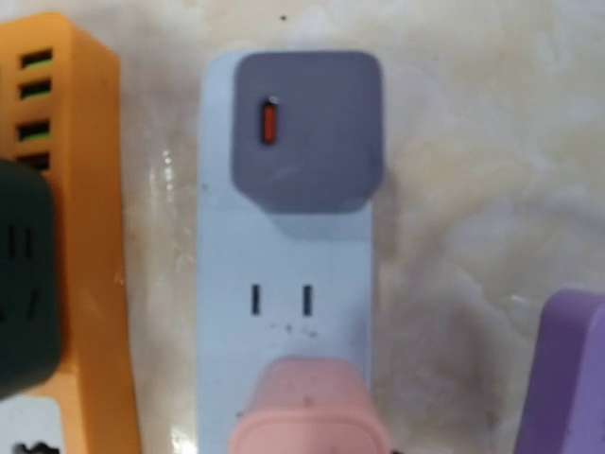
the surface at [256, 373] ↔ the surface at [216, 120] distance	6.5 centimeters
depth to the surface at [256, 373]	11.6 centimeters
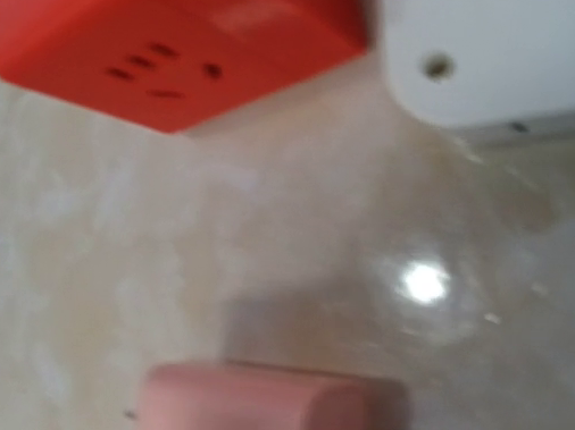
the surface at [117, 70] ↔ the surface at [253, 84] distance	3.2 centimeters
depth to the surface at [316, 360]	12.6 centimeters
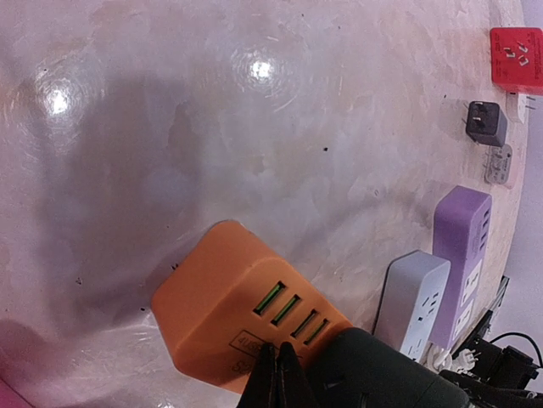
the surface at [171, 191] ↔ the surface at [523, 303] distance	75.8 centimeters
depth to the surface at [523, 303]	48.7 centimeters
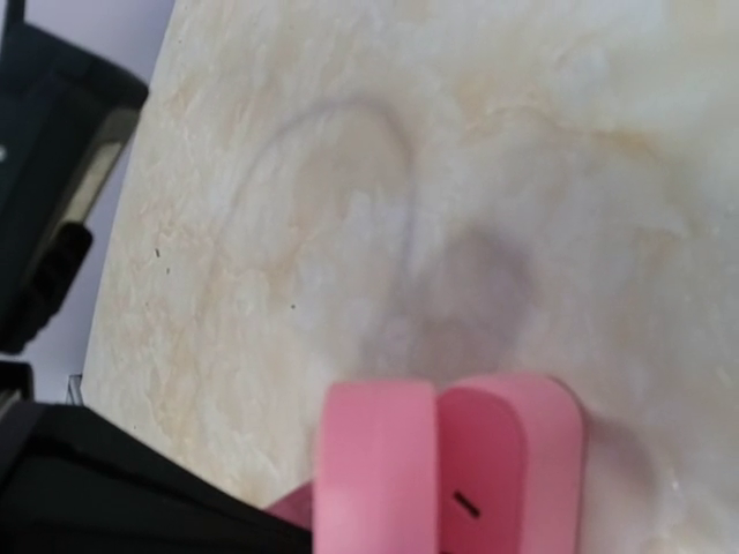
the surface at [338, 374] ↔ the surface at [162, 237] distance	21.9 centimeters
depth to the surface at [570, 387]	13.6 centimeters
